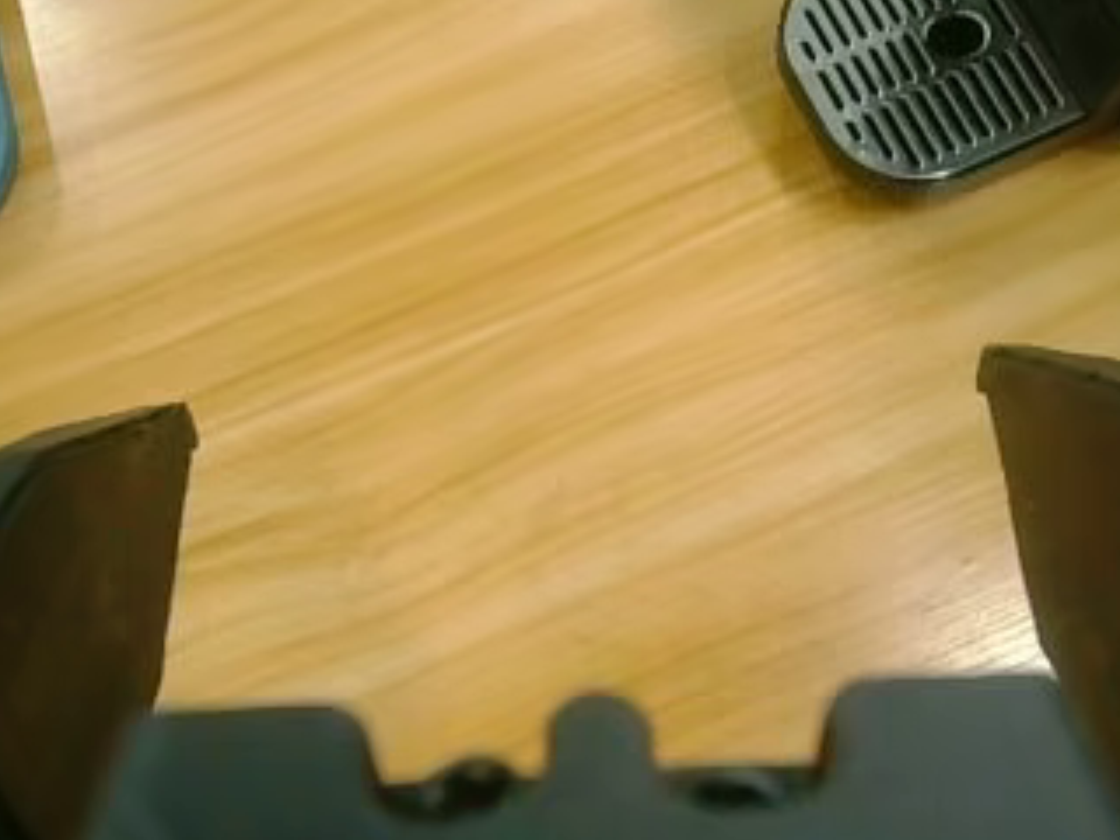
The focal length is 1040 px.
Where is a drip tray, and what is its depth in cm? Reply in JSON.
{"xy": [918, 68], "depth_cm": 32.5}
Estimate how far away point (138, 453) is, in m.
0.112
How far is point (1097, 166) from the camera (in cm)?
34.3
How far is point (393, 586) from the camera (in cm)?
31.7
